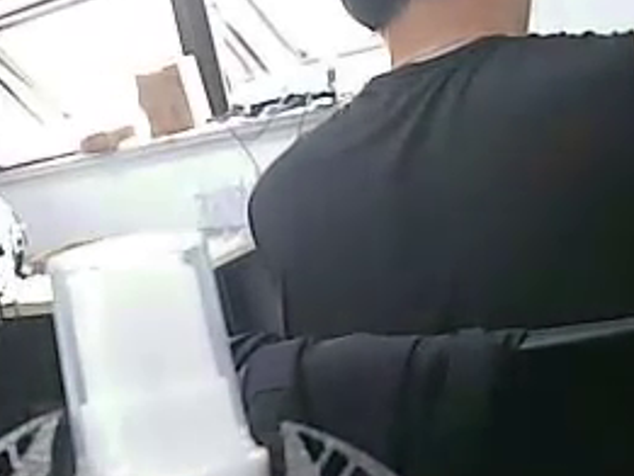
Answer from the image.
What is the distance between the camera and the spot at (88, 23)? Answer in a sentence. The spot at (88, 23) has a depth from the camera of 3.2 meters.
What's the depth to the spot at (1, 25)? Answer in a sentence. The depth at the spot at (1, 25) is 3.3 meters.
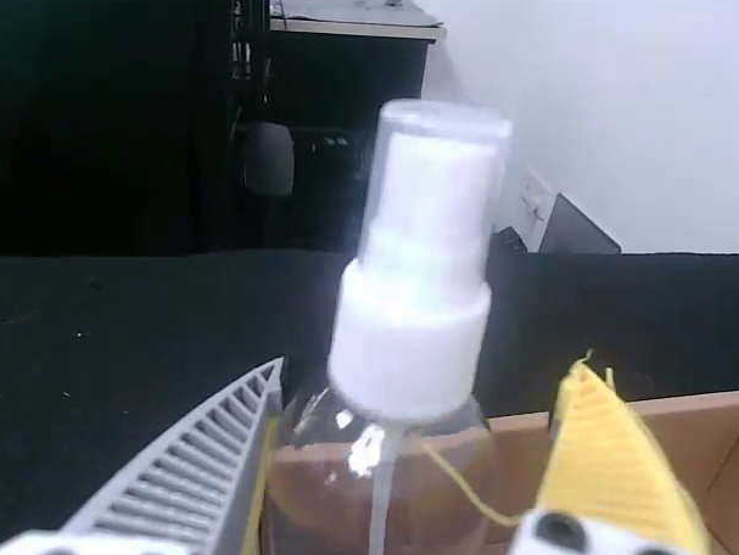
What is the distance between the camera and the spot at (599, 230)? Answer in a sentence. The spot at (599, 230) has a depth from the camera of 1.2 meters.
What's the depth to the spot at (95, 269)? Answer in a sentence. The depth at the spot at (95, 269) is 0.3 meters.
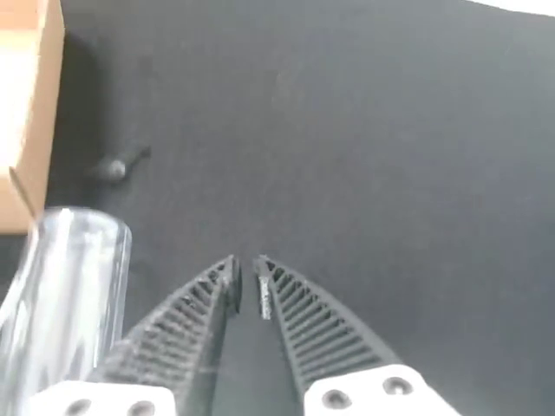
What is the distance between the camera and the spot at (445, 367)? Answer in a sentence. The spot at (445, 367) has a depth from the camera of 0.2 meters.
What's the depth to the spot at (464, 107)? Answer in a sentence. The depth at the spot at (464, 107) is 0.3 meters.
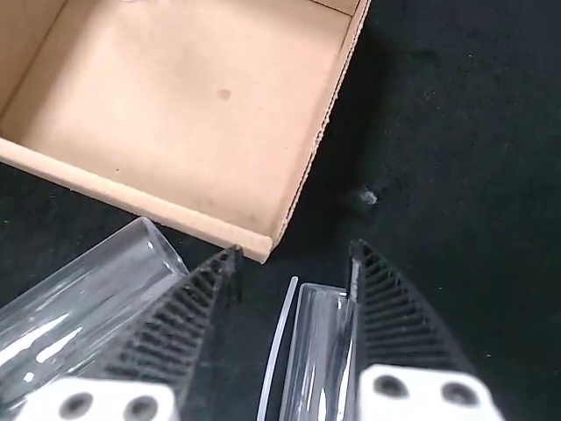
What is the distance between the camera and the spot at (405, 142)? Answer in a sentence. The spot at (405, 142) has a depth from the camera of 0.2 meters.
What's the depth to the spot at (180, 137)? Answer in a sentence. The depth at the spot at (180, 137) is 0.2 meters.
